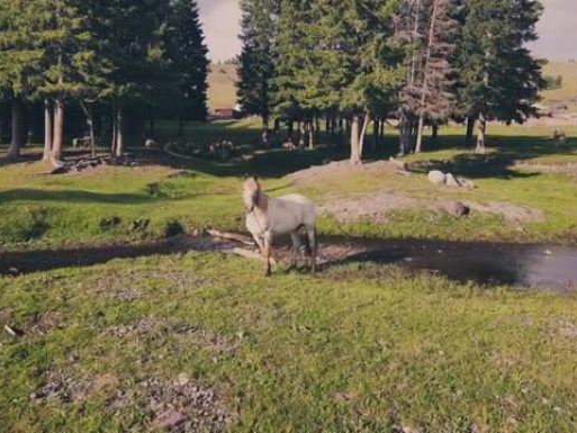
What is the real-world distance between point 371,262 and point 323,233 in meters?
8.34

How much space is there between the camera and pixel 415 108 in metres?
70.9

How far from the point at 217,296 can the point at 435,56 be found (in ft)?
213

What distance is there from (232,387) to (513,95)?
235 feet

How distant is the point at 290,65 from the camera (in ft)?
220

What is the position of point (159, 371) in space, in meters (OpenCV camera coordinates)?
(-2.73, 3.27, 12.27)

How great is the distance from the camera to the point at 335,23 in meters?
52.2

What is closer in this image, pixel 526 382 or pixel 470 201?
pixel 526 382

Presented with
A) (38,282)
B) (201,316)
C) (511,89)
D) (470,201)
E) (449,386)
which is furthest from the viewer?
(511,89)

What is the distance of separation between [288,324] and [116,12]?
145ft

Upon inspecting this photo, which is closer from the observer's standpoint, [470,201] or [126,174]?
[470,201]

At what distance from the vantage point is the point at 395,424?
10.8 metres

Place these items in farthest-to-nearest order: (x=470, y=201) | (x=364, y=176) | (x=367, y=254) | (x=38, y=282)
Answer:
(x=364, y=176), (x=470, y=201), (x=367, y=254), (x=38, y=282)

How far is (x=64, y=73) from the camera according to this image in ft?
156

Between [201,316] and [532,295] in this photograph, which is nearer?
[201,316]

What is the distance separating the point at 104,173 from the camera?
47.3 metres

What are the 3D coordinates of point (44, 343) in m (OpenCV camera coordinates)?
(-5.72, 2.98, 13.50)

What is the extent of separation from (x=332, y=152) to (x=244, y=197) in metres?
59.3

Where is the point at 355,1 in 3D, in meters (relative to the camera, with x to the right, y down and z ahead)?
(5.68, -18.17, 50.17)

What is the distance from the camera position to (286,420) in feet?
35.0

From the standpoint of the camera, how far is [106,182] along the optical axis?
4520 centimetres

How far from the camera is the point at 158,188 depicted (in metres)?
44.4

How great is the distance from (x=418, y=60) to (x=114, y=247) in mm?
54641
